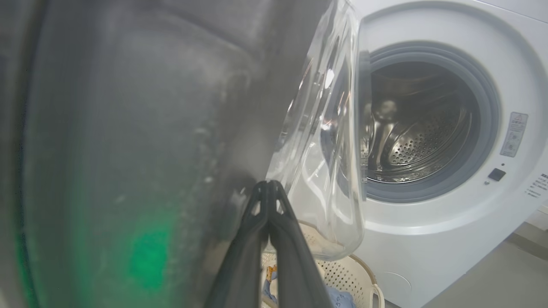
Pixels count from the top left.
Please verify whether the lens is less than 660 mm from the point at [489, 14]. Yes
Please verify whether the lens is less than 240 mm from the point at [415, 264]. No
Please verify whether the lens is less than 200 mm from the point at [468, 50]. No
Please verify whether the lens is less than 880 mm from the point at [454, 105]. Yes
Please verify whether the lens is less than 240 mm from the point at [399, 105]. No
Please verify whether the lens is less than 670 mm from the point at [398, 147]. Yes
